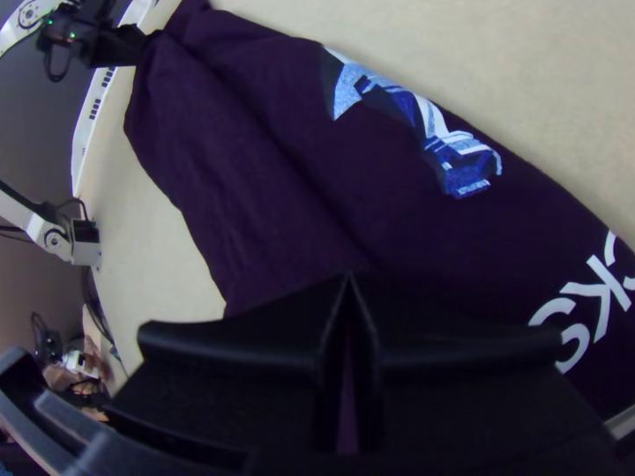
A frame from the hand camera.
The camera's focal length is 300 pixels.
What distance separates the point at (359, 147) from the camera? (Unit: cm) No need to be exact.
About 12 centimeters
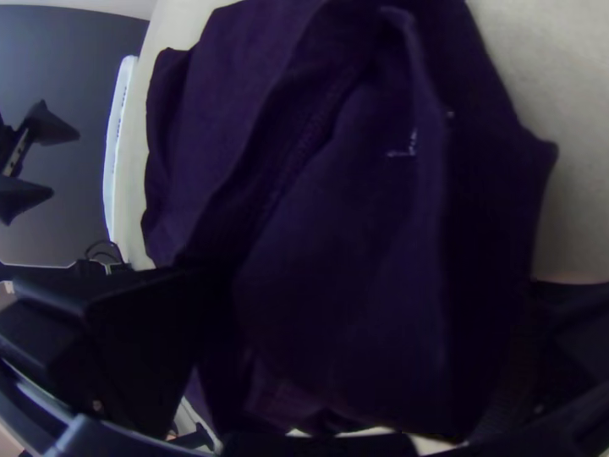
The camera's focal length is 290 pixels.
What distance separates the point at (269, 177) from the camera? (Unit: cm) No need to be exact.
About 7 centimeters
